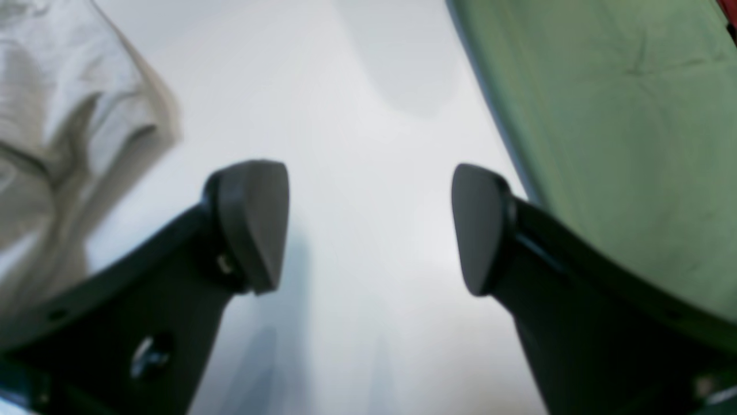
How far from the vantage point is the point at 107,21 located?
0.220 m

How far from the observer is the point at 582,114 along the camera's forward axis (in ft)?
0.849

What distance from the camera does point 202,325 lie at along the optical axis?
0.075 meters

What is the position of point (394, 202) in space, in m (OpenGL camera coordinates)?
(0.017, 0.004, -0.215)

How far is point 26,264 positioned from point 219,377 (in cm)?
12.0

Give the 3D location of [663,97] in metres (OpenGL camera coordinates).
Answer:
(0.264, 0.099, -0.280)

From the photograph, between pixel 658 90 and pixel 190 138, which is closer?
pixel 190 138

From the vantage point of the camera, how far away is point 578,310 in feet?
0.193

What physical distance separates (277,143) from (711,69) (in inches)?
16.33

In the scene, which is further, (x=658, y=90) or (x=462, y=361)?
(x=658, y=90)

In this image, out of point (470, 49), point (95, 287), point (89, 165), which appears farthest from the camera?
point (470, 49)

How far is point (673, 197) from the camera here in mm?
254

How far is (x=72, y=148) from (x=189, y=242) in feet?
0.616

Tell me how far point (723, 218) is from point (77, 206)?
0.472 m

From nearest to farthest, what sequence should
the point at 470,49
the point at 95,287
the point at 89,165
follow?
the point at 95,287, the point at 89,165, the point at 470,49

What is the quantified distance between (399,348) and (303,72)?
0.655ft

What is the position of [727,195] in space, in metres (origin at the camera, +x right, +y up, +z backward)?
(0.306, 0.011, -0.264)

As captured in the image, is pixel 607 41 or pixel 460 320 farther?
pixel 607 41

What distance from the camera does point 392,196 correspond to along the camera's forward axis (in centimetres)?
21.6

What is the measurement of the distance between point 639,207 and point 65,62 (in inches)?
16.85

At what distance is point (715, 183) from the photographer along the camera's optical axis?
0.871 ft

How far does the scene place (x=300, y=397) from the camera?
0.177 metres

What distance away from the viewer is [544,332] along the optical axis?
2.68 inches
